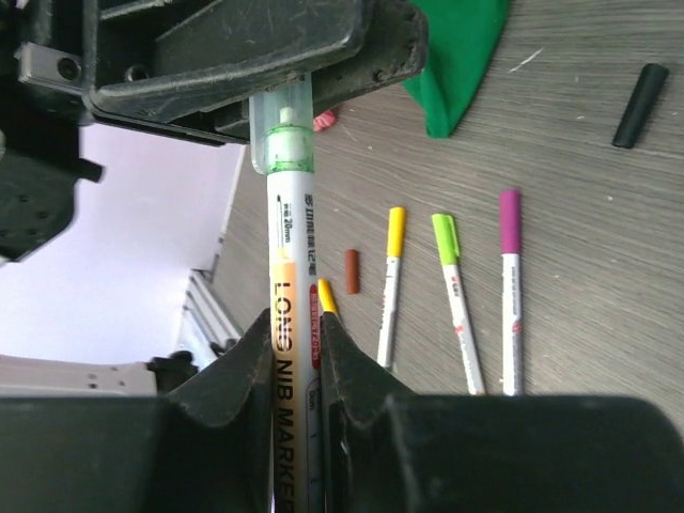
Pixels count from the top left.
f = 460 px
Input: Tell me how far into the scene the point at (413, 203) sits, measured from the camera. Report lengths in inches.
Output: about 15.5 inches
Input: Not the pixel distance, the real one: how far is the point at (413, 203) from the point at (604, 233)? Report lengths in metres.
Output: about 0.154 metres
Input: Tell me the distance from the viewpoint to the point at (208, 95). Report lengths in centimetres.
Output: about 10.7 centimetres
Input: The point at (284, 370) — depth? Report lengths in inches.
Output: about 4.1 inches
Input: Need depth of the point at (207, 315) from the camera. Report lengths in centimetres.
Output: about 73.8 centimetres
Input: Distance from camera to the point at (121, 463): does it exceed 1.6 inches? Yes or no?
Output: no
